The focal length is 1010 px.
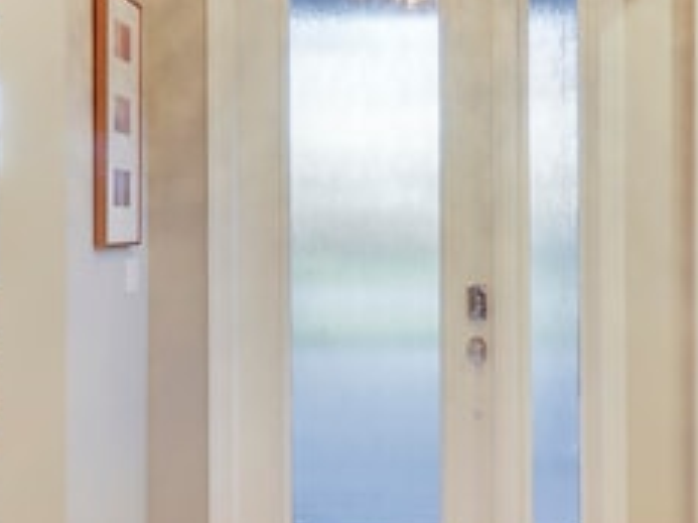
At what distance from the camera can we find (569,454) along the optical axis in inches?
136

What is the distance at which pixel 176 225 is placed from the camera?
3447 mm

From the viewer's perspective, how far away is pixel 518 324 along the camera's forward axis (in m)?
3.41

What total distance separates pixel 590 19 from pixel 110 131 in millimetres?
1630

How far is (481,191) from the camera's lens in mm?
3457

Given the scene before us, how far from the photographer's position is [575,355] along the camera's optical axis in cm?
345

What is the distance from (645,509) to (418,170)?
4.53 ft

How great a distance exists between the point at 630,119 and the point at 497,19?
0.56 m

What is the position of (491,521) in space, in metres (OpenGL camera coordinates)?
(0.49, -0.89, -3.48)

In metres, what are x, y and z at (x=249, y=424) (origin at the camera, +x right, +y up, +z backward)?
(-0.34, -0.56, -3.50)

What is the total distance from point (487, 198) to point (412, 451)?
0.92m

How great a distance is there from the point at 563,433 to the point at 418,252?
800 mm

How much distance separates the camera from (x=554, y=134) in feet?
11.3

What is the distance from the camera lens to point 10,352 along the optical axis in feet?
8.67

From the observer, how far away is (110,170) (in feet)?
9.71

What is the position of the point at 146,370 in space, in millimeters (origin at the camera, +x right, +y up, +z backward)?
(-674, -363, -3427)

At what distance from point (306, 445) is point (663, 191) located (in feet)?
4.91

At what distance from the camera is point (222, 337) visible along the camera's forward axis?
3.41 meters
